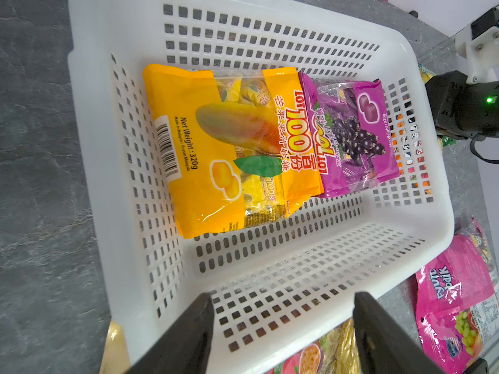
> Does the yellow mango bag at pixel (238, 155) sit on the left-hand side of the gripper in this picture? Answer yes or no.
Yes
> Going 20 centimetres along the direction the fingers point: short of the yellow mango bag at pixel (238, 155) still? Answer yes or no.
No
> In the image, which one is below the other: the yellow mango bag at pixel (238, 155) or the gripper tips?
The gripper tips
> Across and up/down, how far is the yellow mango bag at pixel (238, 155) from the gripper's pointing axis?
3.8 centimetres left and 2.6 centimetres up
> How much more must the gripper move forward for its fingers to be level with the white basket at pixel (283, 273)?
10.0 centimetres
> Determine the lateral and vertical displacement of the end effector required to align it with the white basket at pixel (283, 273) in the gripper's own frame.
0.3 centimetres right and 9.6 centimetres down
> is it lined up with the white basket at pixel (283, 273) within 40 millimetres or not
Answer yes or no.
No
